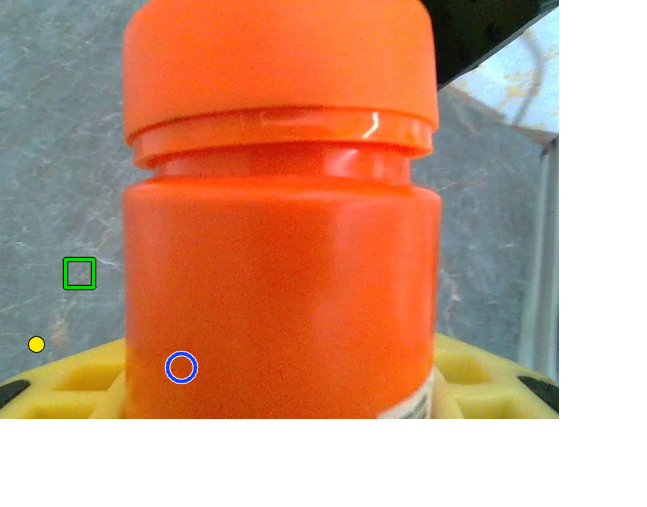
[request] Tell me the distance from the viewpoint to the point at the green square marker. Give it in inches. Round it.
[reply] ~11 inches
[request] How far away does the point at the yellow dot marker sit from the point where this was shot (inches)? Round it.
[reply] ~10 inches
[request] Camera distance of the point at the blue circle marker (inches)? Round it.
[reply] ~2 inches
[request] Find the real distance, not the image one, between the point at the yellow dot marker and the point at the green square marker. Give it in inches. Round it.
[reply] ~2 inches
